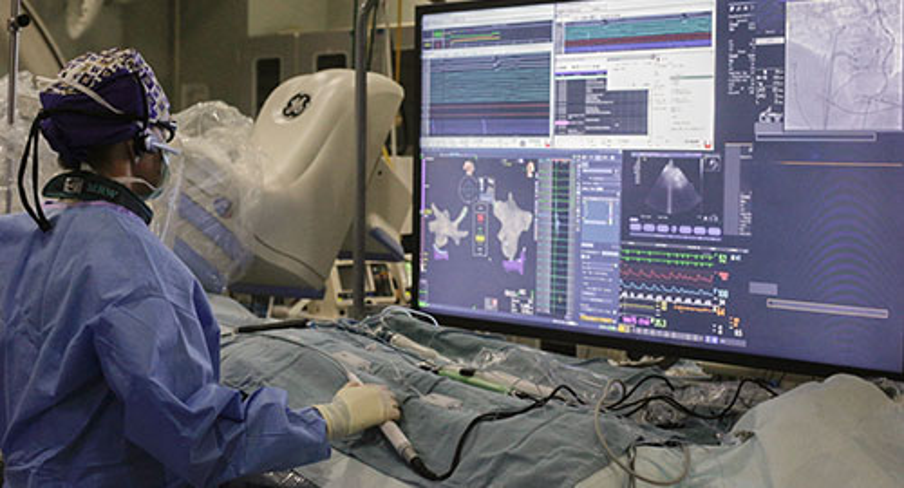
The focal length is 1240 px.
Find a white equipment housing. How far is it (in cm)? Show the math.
Location: (311, 176)
Edges: (273, 293), (344, 69)
Size in pixels = √((344 − 273)² + (293 − 69)²) = 235 px
Actual size ≈ 70.5 cm
Depth = focal length × actual size ÷ size in pixels = 1240 × 70.5 ÷ 235 = 372.0 cm
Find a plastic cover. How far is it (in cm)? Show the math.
Location: (212, 194)
Edges: (208, 290), (216, 102)
Size in pixels = √((216 − 208)² + (290 − 102)²) = 188 px
Actual size ≈ 53.8 cm
Depth = focal length × actual size ÷ size in pixels = 1240 × 53.8 ÷ 188 = 354.9 cm
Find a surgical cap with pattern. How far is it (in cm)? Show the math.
Location: (94, 118)
Edges: (42, 132), (154, 76)
Size in pixels = √((154 − 42)² + (132 − 76)²) = 125 px
Actual size ≈ 25.0 cm
Depth = focal length × actual size ÷ size in pixels = 1240 × 25.0 ÷ 125 = 248.0 cm
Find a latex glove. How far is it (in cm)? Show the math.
Location: (358, 409)
Edges: (324, 418), (395, 398)
Size in pixels = √((395 − 324)² + (418 − 398)²) = 74 px
Actual size ≈ 15.0 cm
Depth = focal length × actual size ÷ size in pixels = 1240 × 15.0 ÷ 74 = 251.4 cm
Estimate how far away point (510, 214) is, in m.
3.010
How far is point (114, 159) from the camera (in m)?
2.525
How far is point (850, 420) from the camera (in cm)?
232.3
